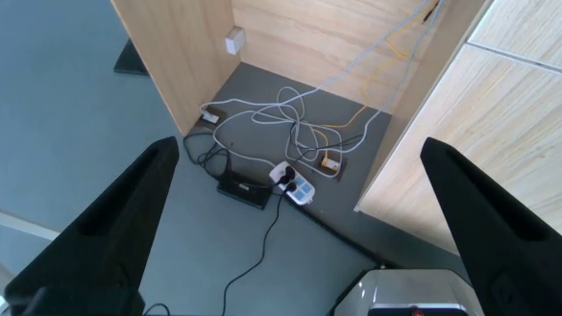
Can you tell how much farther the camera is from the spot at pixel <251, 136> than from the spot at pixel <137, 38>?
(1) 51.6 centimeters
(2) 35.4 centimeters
(2) 35.4 centimeters

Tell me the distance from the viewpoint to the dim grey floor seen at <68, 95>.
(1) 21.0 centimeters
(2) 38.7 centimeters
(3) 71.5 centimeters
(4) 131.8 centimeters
(4) 131.8 centimeters

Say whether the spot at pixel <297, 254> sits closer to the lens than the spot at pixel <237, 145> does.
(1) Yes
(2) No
(1) Yes

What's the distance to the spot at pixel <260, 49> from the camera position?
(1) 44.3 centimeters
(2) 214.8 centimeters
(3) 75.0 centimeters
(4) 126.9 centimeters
(4) 126.9 centimeters

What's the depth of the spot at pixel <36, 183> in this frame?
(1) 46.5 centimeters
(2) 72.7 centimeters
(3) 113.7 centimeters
(3) 113.7 centimeters

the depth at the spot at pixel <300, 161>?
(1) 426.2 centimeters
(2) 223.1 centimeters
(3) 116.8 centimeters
(3) 116.8 centimeters

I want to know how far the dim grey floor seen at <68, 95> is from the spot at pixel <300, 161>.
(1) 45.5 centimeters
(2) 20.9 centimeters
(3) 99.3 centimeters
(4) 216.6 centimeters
(3) 99.3 centimeters

